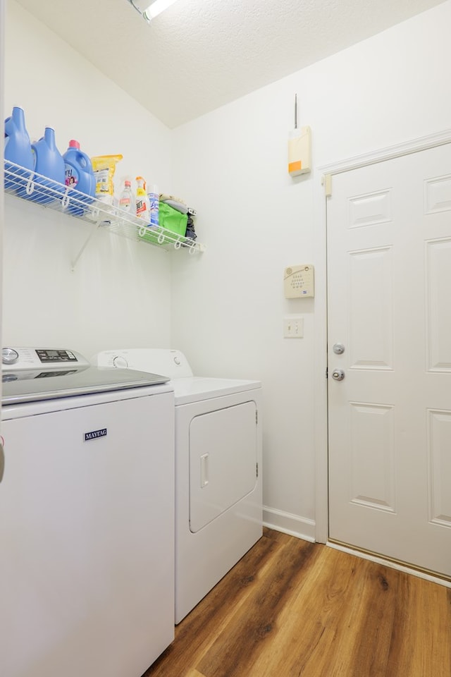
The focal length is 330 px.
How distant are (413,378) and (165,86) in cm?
223

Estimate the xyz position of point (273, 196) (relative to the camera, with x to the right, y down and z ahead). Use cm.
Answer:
(29, -87, 204)

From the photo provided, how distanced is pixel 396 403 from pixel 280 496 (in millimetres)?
864

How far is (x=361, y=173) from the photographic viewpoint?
1.74m

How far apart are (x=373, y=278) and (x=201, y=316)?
3.71 ft

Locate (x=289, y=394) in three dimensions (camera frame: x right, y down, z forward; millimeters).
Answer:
(378, 328, 1953)

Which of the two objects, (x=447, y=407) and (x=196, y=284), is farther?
(x=196, y=284)

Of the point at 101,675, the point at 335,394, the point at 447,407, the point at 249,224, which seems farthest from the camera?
the point at 249,224

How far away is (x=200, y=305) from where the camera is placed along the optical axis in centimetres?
234

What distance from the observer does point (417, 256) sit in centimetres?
160

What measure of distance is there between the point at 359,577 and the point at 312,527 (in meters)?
0.33

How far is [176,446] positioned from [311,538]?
1.12 metres

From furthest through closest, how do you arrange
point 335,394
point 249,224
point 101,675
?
point 249,224, point 335,394, point 101,675

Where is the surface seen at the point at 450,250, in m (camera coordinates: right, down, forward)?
(1.03, -0.40, 1.53)

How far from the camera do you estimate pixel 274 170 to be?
2031mm

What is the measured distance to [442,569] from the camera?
1512 mm

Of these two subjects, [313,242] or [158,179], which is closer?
[313,242]

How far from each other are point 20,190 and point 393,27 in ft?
6.47

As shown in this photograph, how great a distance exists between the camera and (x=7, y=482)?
2.40ft

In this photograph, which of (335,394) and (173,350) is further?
(173,350)

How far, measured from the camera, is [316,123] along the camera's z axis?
6.16 ft

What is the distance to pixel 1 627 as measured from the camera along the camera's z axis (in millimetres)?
715

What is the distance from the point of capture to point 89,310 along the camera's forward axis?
1.90 metres
